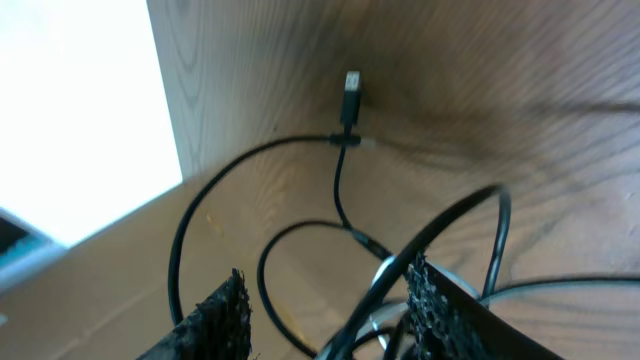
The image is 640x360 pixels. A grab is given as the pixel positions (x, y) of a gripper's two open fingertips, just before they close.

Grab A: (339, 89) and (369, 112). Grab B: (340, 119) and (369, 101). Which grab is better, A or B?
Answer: A

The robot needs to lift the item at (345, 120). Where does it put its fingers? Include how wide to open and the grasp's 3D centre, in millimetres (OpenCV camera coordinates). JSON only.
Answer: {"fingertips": [[339, 104], [369, 120]], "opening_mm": 34, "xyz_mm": [31, -56, 275]}

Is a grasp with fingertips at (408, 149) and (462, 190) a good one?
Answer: No

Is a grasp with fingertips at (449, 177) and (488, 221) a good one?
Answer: Yes

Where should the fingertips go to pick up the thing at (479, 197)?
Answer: [[460, 179], [489, 214]]

